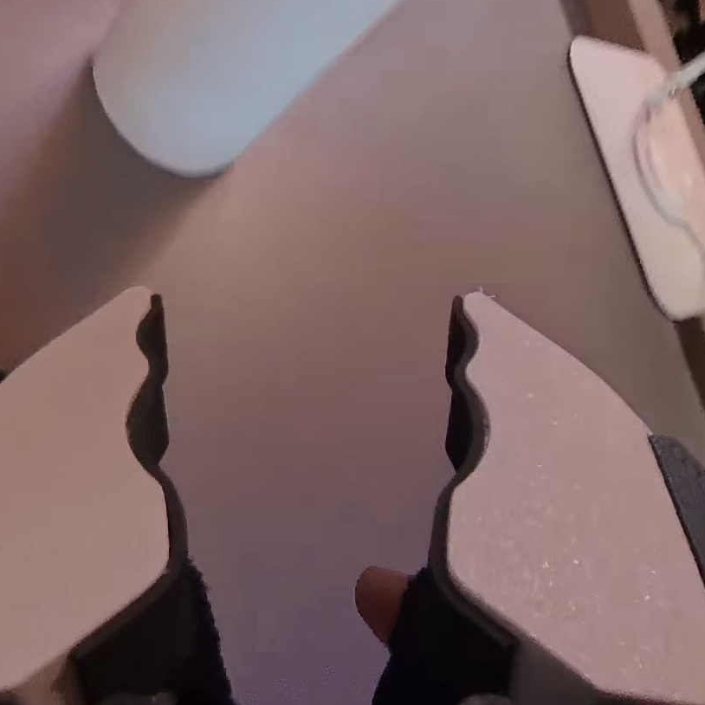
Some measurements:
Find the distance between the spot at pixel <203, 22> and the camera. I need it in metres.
The spot at pixel <203, 22> sits about 0.220 m away.
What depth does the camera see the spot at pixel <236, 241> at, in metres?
Maybe 0.297 m.
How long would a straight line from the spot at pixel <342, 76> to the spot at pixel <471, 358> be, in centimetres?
Close to 30.1 cm.
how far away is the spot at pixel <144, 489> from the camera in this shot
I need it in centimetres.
8.1 cm.
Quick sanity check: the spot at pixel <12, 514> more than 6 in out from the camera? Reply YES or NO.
NO
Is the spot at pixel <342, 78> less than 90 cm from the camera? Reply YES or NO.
YES
